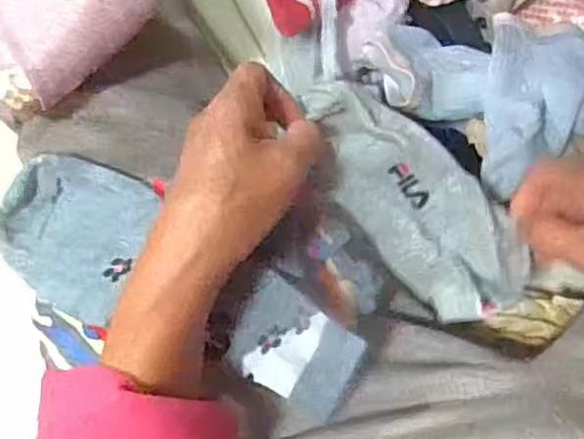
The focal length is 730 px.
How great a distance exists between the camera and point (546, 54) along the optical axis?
0.501m

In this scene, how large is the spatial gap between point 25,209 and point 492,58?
31.9 cm

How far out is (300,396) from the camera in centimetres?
38.4

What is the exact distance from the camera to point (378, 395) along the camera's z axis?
1.353ft

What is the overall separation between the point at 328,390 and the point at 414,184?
5.15 inches

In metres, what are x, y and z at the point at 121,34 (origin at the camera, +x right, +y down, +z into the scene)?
(-0.095, -0.103, 0.409)

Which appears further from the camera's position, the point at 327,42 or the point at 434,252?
the point at 327,42

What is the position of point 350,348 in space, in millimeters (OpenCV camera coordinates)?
(30, 66, 373)

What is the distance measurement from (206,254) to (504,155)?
0.714ft

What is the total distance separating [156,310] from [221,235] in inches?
1.76

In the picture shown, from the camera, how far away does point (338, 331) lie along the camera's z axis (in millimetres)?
375

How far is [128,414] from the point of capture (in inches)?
12.52

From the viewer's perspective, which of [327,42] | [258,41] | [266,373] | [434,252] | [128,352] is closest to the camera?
[128,352]

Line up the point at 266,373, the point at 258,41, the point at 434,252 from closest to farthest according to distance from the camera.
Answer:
1. the point at 266,373
2. the point at 434,252
3. the point at 258,41

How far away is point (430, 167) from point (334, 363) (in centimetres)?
13.0

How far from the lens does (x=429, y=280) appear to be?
0.424m

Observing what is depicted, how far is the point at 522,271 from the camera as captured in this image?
0.425 meters

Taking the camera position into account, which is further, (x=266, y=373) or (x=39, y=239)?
(x=39, y=239)

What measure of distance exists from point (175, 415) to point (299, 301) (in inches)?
3.71

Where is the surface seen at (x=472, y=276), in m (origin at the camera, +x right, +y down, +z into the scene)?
(0.107, 0.034, 0.427)

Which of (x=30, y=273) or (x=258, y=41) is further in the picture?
(x=258, y=41)

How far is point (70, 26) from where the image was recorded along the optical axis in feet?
1.291

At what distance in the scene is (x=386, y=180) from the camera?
42.3cm
